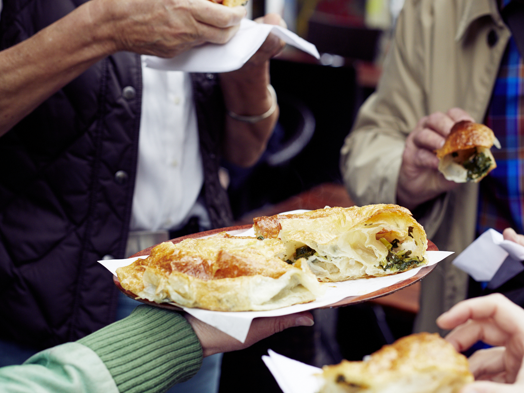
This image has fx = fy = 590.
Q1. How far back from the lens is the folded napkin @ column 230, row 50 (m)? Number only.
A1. 0.681

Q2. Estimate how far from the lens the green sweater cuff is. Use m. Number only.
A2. 0.523

